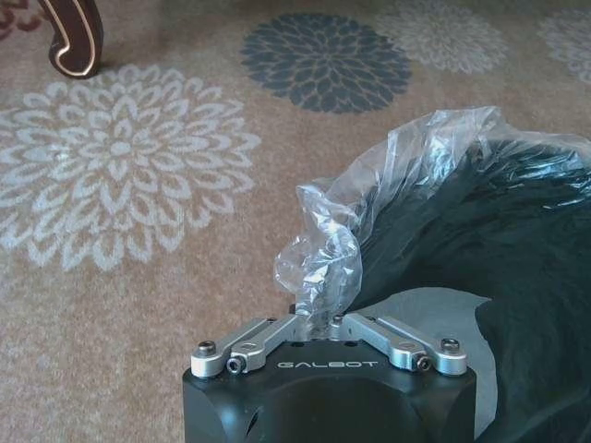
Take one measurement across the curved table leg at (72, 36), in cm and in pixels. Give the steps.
Physical size ~ 8.6 cm
Edge pixels: (52, 40), (102, 32)
Apparent size = sqrt((102 - 52)**2 + (40 - 32)**2) = 51 px
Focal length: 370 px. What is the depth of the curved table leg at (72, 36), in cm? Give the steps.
Distance from the camera = focal length * physical size / apparent size = 370 * 8.6 / 51 = 62.4 cm
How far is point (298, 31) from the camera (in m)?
0.842
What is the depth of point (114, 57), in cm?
72.0
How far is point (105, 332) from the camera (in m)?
0.438
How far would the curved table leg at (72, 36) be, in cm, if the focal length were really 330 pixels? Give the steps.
Distance from the camera = focal length * physical size / apparent size = 330 * 8.6 / 51 = 55.6 cm
